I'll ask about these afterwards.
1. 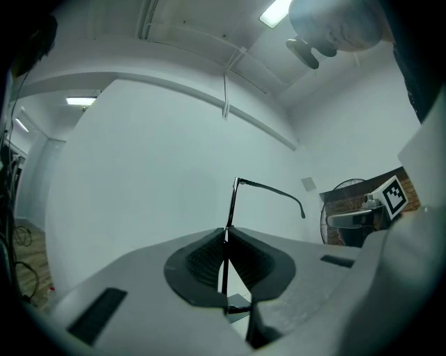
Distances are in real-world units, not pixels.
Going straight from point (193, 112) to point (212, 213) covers 72.3 centimeters.
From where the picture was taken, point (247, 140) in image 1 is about 91.7 centimeters away.
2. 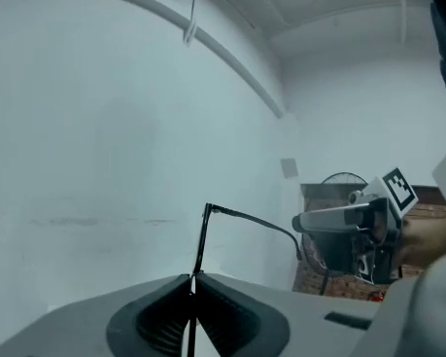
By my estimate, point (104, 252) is 32.9 centimeters from the camera.
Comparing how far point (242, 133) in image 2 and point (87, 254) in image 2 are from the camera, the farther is point (242, 133) in image 2.
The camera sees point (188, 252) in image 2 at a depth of 58.7 centimeters.
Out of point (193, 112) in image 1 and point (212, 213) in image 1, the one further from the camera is point (193, 112) in image 1.
